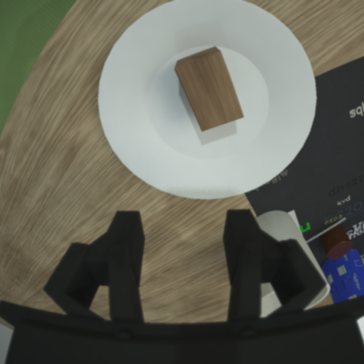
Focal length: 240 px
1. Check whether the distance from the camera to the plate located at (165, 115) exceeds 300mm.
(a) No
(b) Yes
a
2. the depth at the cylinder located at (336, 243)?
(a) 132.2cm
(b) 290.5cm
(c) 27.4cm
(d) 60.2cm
c
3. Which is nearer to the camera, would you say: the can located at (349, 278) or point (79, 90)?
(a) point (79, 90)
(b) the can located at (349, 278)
a
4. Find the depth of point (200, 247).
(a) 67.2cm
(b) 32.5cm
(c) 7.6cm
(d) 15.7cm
b
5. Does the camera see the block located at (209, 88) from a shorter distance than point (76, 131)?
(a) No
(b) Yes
b
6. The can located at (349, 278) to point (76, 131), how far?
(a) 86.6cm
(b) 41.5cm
b
